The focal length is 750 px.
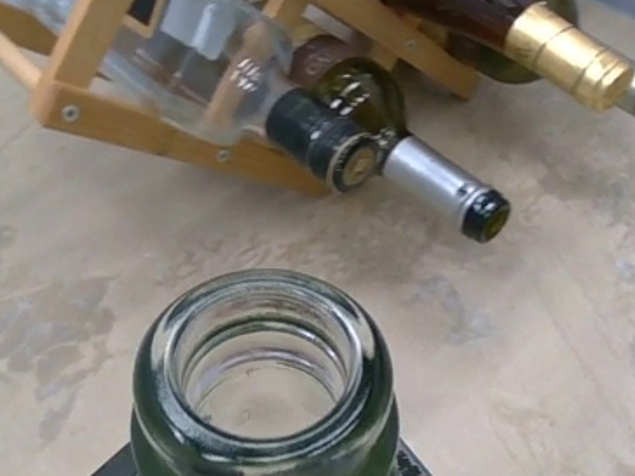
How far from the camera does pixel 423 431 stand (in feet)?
1.33

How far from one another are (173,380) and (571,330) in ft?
1.27

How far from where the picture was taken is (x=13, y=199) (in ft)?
1.73

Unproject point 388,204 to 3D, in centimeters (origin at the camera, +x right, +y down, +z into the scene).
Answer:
(4.8, -2.2, 51.9)

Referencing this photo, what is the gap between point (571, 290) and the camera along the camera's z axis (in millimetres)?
467

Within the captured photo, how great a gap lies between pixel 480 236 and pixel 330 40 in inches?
5.74

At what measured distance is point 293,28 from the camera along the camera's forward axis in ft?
1.38

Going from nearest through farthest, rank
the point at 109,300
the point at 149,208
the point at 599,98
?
the point at 599,98, the point at 109,300, the point at 149,208

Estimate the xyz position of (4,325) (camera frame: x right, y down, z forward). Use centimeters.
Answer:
(-19.2, 5.4, 45.7)

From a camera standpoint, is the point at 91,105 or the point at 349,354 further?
the point at 91,105

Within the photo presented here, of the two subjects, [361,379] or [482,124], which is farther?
[482,124]

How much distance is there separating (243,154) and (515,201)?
196mm

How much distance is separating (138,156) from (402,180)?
0.738 feet

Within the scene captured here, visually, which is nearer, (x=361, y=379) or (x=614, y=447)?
(x=361, y=379)

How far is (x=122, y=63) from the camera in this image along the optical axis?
0.36 m

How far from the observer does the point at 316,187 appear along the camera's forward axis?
1.652 feet

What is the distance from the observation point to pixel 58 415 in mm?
414

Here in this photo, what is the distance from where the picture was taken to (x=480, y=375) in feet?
1.40

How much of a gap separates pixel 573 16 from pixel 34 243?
38.1 cm

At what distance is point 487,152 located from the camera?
1.814 feet

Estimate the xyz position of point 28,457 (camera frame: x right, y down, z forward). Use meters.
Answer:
(-0.157, 0.119, 0.397)

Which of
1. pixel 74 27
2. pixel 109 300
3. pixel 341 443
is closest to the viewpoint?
pixel 341 443

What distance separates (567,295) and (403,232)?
0.366 feet
